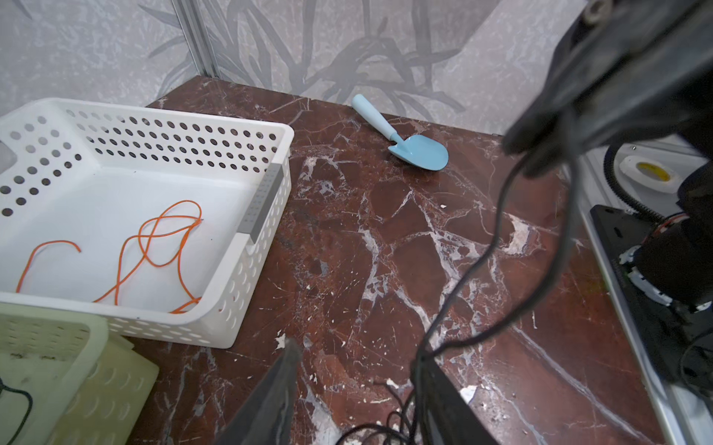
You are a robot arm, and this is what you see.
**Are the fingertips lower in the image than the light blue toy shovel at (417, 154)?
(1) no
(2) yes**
(2) yes

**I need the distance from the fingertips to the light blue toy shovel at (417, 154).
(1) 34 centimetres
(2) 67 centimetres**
(1) 34 centimetres

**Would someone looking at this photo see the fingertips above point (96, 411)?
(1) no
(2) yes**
(2) yes

